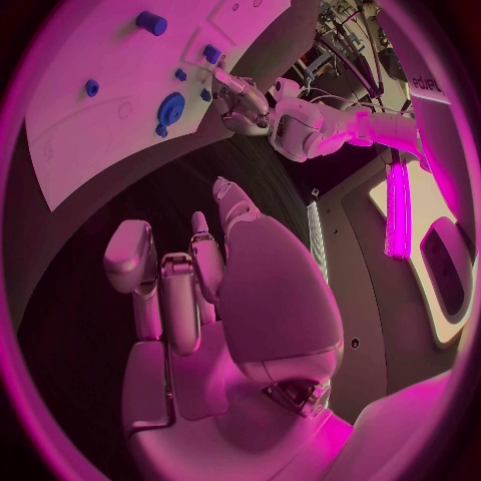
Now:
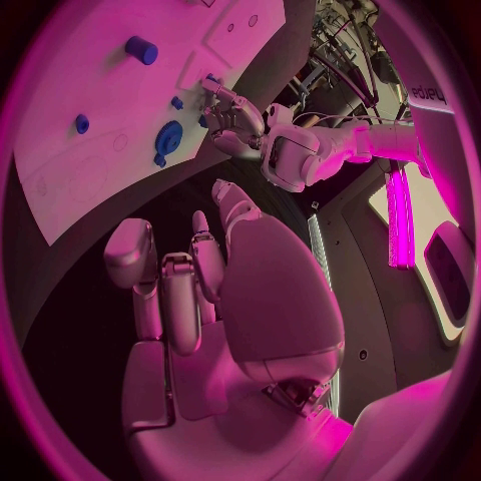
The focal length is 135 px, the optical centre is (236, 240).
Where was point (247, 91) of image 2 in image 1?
[250, 69]
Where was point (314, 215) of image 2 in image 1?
[313, 203]
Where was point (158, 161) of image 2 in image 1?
[160, 132]
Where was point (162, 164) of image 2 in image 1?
[164, 135]
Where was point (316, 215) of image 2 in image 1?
[315, 203]
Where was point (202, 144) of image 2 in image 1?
[204, 118]
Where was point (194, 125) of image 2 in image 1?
[196, 98]
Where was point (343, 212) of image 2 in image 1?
[343, 202]
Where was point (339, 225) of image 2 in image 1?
[338, 215]
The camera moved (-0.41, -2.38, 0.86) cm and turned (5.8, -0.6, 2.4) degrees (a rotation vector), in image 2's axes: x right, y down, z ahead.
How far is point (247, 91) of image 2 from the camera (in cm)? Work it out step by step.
Same point in image 1: (250, 69)
Lens distortion: too large to triangulate
Estimated depth ≈ 31.6 cm
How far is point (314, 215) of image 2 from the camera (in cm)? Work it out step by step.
Same point in image 1: (313, 203)
Lens distortion: too large to triangulate
Estimated depth ≈ 288.0 cm
